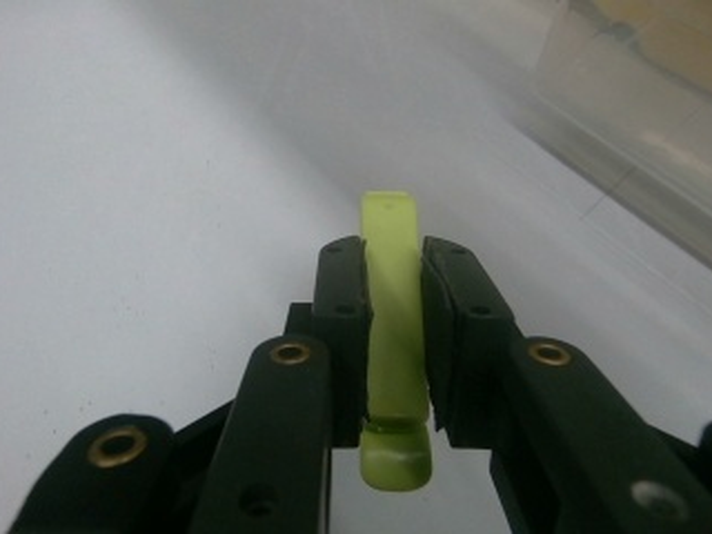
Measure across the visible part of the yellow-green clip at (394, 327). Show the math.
Actual size ≈ 5.6 cm
Opposite edges: (394, 192), (394, 490)
Size in pixels = 490 − 192 = 298 px
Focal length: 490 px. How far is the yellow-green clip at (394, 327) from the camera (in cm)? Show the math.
Depth = focal length × actual size ÷ size in pixels = 490 × 5.6 ÷ 298 = 9.2 cm
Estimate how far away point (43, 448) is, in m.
0.122
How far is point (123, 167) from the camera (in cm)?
16.7
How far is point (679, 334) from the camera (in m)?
0.139
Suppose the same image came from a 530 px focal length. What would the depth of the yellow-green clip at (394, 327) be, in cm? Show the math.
Depth = focal length × actual size ÷ size in pixels = 530 × 5.6 ÷ 298 = 10.0 cm
